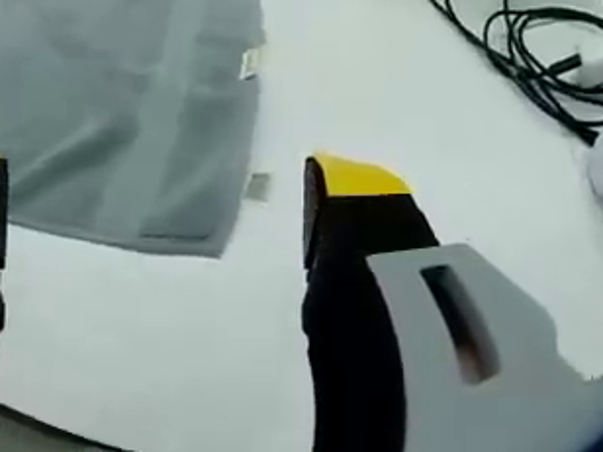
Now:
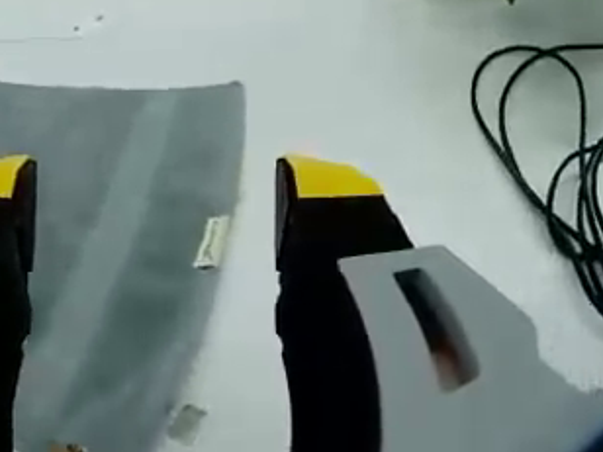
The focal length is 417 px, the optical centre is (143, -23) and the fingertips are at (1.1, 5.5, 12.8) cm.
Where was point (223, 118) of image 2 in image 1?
out of view
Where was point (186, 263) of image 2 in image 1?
[234, 77]
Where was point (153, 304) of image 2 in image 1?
[215, 105]
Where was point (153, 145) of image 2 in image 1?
[193, 17]
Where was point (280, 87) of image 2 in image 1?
out of view
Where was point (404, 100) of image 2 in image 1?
out of view
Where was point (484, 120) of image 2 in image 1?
out of view
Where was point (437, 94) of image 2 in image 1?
out of view
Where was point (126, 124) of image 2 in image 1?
[167, 5]
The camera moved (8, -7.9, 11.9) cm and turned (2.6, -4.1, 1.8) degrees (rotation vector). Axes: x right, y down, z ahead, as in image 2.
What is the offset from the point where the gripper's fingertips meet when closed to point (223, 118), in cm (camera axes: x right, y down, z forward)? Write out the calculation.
Match in image 1: out of view, so can't triangulate
Estimated depth: about 33.0 cm
Right of the camera: about 6.7 cm
Down from the camera: about 11.8 cm
Offset = (right, down, depth) - fingertips = (6.7, 11.8, 33.0) - (1.1, 5.5, 12.8) = (5.6, 6.3, 20.2) cm
Is that point where the fingertips would close? no
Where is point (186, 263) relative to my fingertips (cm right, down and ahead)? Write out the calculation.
Match in image 1: (234, 77)
Lens distortion: too large to triangulate
Estimated depth: about 21.6 cm
Right of the camera: about 2.7 cm
Down from the camera: about 18.0 cm
Offset = (right, down, depth) - fingertips = (2.7, 18.0, 21.6) - (1.1, 5.5, 12.8) = (1.6, 12.5, 8.8) cm
Is that point where the fingertips would close? no
